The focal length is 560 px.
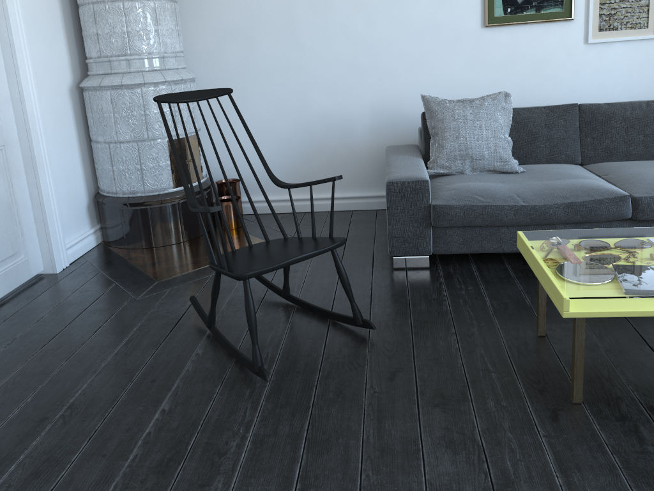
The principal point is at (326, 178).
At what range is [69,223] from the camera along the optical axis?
11.2 ft

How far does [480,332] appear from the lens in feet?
7.39

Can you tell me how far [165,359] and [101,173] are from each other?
5.66ft

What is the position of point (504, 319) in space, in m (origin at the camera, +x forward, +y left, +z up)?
(2.35, -0.74, -0.59)

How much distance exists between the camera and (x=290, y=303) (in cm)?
263

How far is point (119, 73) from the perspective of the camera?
3.38m

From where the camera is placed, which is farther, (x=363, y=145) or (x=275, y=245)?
(x=363, y=145)

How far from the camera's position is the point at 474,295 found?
259cm

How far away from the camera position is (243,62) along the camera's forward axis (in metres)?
3.92

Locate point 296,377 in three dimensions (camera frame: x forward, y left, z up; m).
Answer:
(2.04, 0.11, -0.72)

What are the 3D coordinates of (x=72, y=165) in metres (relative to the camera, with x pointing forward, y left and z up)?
(3.48, 1.57, 0.08)

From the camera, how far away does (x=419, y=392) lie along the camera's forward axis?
190 centimetres

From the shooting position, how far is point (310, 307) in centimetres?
253

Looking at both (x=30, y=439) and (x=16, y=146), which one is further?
(x=16, y=146)

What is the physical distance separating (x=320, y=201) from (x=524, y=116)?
1515 millimetres

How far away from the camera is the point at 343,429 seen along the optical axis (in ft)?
5.71

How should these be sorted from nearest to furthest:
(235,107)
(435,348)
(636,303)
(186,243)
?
(636,303) → (435,348) → (235,107) → (186,243)

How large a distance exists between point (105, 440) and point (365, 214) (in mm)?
2454

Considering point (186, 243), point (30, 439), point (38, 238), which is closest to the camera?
point (30, 439)

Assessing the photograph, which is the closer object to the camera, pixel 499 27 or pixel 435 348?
pixel 435 348

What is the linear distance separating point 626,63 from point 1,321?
390 cm

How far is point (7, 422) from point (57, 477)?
0.41 metres

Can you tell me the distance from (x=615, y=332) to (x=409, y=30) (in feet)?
7.55
